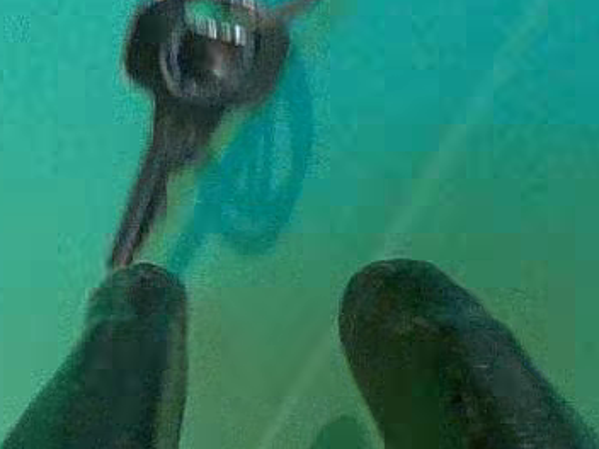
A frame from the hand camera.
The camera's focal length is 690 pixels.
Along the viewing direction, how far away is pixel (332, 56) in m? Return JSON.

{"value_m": 0.118}

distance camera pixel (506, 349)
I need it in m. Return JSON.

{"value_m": 0.076}

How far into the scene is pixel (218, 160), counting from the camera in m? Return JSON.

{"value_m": 0.127}

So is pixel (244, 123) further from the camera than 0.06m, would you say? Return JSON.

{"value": true}

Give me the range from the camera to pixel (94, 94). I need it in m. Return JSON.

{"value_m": 0.131}

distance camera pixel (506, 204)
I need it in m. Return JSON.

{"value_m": 0.121}

